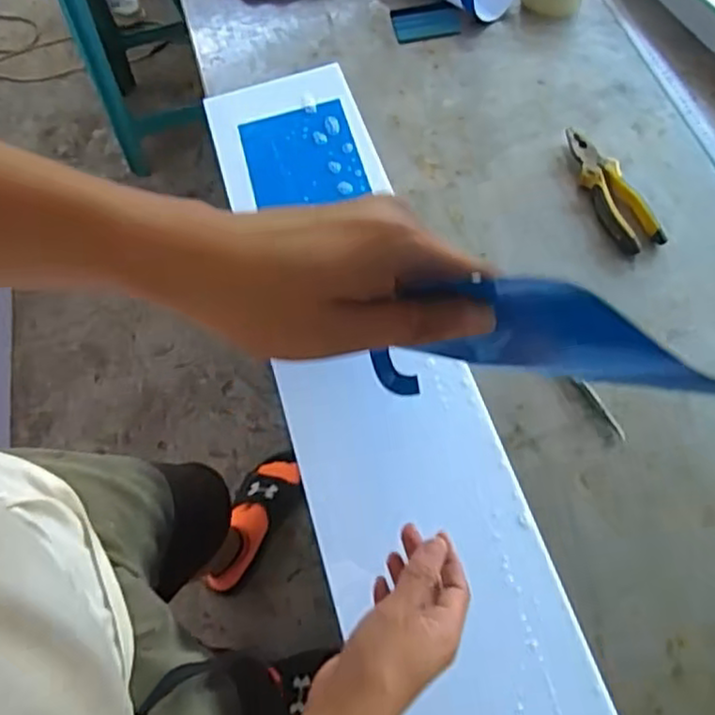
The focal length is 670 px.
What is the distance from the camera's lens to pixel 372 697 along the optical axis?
1.508 ft

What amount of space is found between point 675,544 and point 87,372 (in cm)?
129.9

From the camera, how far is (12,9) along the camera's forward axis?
6.637ft

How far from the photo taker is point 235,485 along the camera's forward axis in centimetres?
148.0

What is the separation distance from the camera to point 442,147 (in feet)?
2.829

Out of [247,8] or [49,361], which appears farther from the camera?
[49,361]

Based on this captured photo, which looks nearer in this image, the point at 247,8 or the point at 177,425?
the point at 247,8

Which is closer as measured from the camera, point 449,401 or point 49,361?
point 449,401

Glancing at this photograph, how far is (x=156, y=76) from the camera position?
198.8 centimetres

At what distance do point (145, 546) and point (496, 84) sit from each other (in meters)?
0.708

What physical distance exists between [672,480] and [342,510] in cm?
32.8

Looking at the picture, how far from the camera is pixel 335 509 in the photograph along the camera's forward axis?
2.322 feet

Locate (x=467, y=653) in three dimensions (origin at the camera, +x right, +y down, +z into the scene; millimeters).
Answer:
(99, 252, 642)

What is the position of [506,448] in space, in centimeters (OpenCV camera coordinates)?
(15.3, 8.6, 70.3)

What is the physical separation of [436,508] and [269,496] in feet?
2.473

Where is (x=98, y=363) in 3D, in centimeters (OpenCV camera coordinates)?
(-58.3, -0.1, 158.5)

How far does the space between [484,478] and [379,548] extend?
12.2 centimetres

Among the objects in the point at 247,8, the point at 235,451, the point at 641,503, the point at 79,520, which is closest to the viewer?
the point at 79,520

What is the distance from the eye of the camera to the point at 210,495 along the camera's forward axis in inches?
35.91

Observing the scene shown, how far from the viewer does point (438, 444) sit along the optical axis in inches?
28.06

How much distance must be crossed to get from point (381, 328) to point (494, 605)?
45.5cm

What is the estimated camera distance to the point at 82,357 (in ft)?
5.255

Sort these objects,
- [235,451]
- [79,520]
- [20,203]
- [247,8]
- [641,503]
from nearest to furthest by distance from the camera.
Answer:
[20,203], [79,520], [641,503], [247,8], [235,451]
